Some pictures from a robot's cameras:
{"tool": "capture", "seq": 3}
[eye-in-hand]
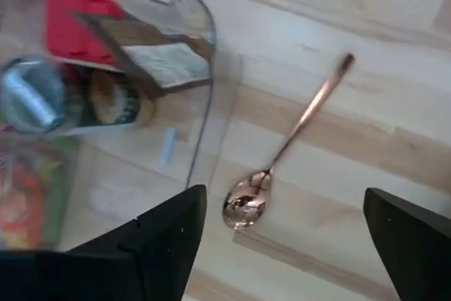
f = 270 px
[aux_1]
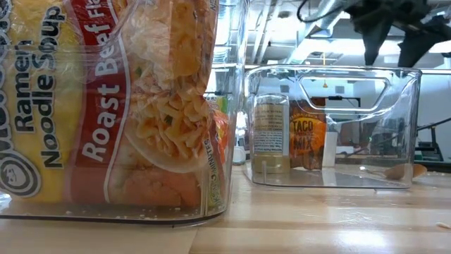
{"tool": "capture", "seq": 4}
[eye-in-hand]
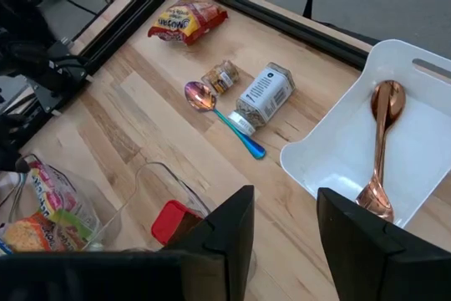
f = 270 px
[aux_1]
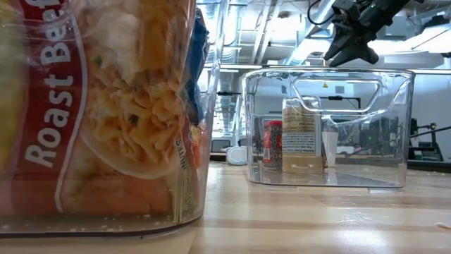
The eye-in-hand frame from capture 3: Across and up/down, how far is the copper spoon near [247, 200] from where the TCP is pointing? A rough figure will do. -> 3 cm left, 9 cm down
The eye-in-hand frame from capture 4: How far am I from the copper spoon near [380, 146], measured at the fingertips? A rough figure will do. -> 25 cm
